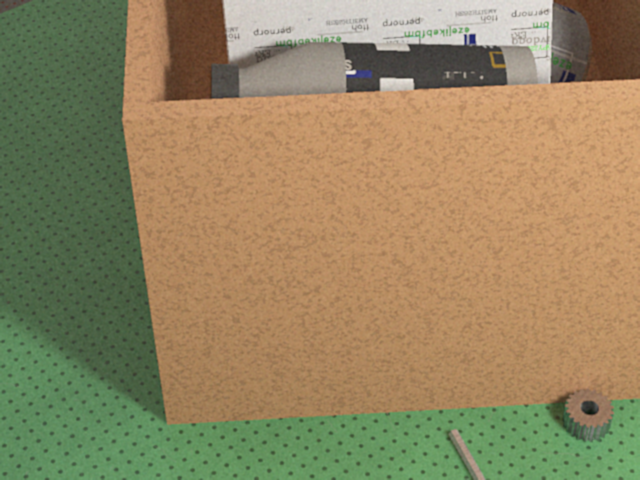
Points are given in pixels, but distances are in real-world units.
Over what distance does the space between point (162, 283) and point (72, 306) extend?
157 mm

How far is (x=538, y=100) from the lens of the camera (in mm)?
591

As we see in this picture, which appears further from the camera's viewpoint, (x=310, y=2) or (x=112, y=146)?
(x=112, y=146)

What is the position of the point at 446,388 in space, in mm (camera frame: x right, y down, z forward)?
(67, 79, 737)

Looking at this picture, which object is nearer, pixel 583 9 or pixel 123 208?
pixel 123 208

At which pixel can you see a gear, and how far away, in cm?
(588,415), 73.0 cm

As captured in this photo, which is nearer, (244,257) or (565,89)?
(565,89)

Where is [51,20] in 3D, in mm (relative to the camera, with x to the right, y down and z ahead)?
(-191, -156, 983)

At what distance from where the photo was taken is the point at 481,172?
0.62 meters

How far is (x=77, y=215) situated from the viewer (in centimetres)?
85.2

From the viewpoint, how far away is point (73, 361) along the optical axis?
77.4 centimetres

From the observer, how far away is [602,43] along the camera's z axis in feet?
3.03

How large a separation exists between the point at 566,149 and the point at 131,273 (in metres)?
0.31

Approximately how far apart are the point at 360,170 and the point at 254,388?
165 mm

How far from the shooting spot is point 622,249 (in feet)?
2.18

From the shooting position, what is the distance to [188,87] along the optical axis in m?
0.93

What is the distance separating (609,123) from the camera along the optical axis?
23.74 inches

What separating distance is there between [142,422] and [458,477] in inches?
6.76
